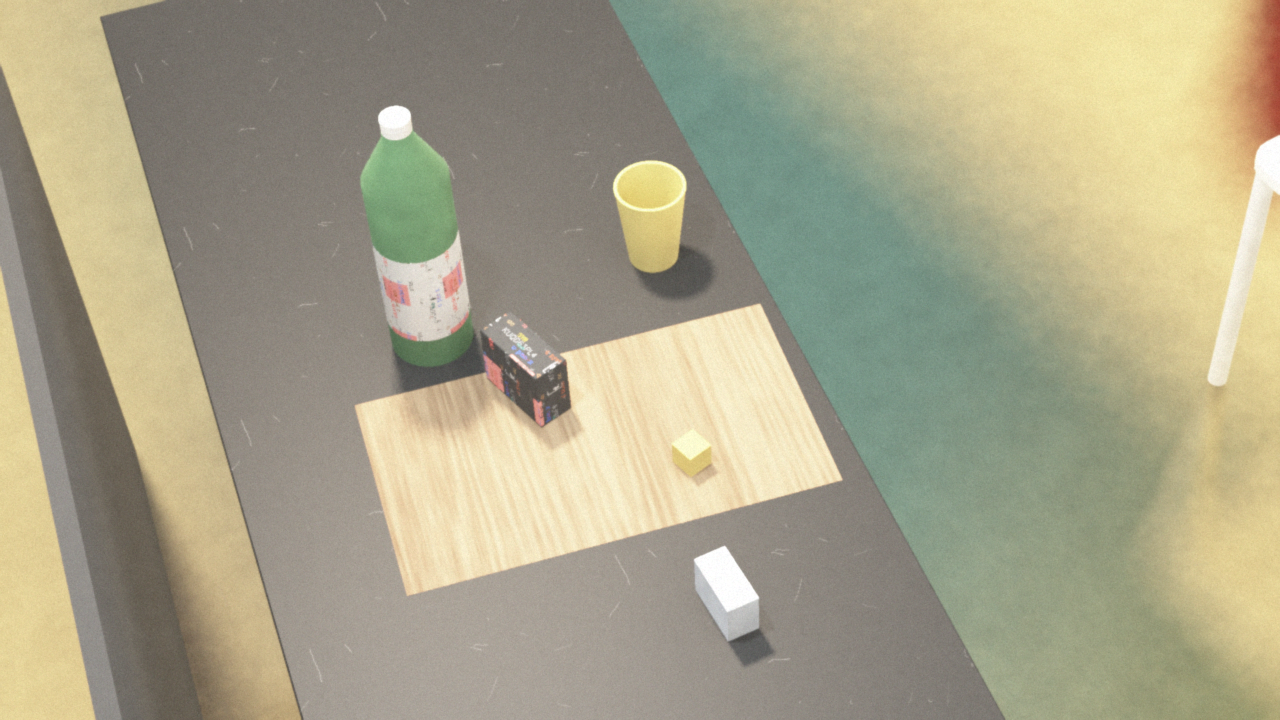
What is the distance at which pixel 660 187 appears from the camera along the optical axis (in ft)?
7.519

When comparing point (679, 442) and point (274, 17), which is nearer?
point (679, 442)

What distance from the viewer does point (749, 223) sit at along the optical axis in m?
3.503

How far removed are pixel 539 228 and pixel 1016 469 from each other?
3.503 feet

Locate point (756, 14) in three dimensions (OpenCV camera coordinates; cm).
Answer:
(21.2, -63.0, 386.1)

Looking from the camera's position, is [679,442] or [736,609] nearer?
[736,609]

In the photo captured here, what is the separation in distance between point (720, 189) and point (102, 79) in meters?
1.156

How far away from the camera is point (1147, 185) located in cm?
352.1

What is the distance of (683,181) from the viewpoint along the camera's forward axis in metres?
2.251

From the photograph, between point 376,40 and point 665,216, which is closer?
point 665,216

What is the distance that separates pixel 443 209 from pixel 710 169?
5.076 feet

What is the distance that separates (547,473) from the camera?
2.128m

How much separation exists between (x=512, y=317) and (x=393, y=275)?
129 millimetres

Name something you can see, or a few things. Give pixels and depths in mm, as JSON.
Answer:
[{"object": "box", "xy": [526, 369], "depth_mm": 2121}, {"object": "bottle", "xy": [416, 245], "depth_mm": 2098}]

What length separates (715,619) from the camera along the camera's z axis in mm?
1997

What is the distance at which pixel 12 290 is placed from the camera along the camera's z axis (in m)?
2.020

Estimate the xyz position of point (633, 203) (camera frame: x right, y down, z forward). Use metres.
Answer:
(-0.007, -0.170, 2.300)

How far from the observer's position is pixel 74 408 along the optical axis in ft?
7.166
